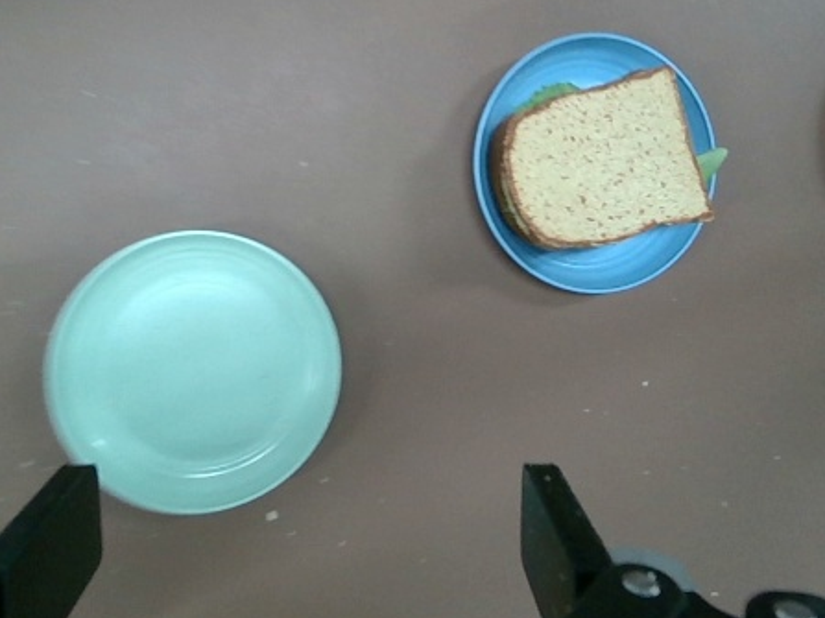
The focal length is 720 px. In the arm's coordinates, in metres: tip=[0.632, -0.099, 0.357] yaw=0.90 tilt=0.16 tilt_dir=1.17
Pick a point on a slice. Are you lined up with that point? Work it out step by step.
Slice: at (597, 168)
Going straight down, the gripper lands at: (270, 276)
Error right in the picture ≈ 0.228 m
Error up in the picture ≈ 0.071 m
Picture right, in the arm's axes = (cos(yaw), sin(yaw)) = (cos(0.90), sin(0.90)) = (0.622, 0.783)
Picture up, in the arm's axes = (-sin(yaw), cos(yaw)) = (-0.783, 0.622)
Move = error right * picture right + error up * picture up = 0.228 * (0.622, 0.783) + 0.071 * (-0.783, 0.622) = (0.086, 0.223) m
New position = tip + move = (0.632, -0.099) + (0.086, 0.223) = (0.718, 0.124) m
Length of the move = sqrt(0.086^2 + 0.223^2) = 0.239 m
Lined up (within 0.02 m)? 0.239 >= 0.02, so no
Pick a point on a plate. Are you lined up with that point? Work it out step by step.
Plate: at (194, 349)
Going straight down, the gripper lands at: (270, 276)
Error right in the picture ≈ -0.055 m
Error up in the picture ≈ -0.051 m
Picture right, in the arm's axes = (cos(yaw), sin(yaw)) = (cos(0.90), sin(0.90)) = (0.622, 0.783)
Picture up, in the arm's axes = (-sin(yaw), cos(yaw)) = (-0.783, 0.622)
Move = error right * picture right + error up * picture up = -0.055 * (0.622, 0.783) + (-0.051) * (-0.783, 0.622) = (0.006, -0.075) m
New position = tip + move = (0.632, -0.099) + (0.006, -0.075) = (0.638, -0.174) m
Length of the move = sqrt(0.006^2 + (-0.075)^2) = 0.075 m
Lined up (within 0.02 m)? 0.075 >= 0.02, so no
